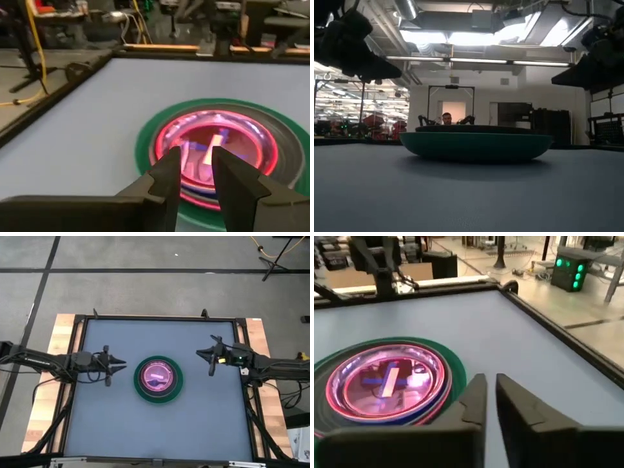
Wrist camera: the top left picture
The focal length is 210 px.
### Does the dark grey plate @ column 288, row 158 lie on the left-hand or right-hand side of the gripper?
right

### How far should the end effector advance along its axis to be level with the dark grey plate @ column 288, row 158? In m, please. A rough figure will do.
0.13 m

